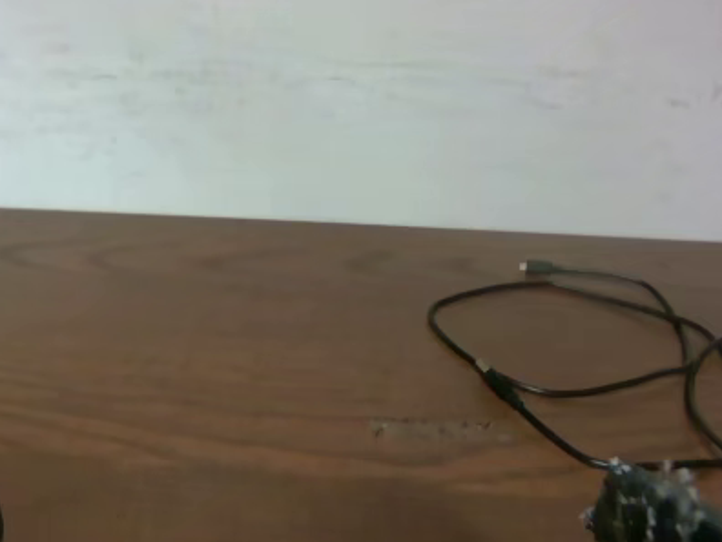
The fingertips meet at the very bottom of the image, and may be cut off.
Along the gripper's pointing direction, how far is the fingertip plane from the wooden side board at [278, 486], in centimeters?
Still 18.0 cm.
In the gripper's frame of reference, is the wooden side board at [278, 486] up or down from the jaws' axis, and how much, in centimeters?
The gripper should go 14.3 cm down.
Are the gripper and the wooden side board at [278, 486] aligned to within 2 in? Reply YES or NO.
NO
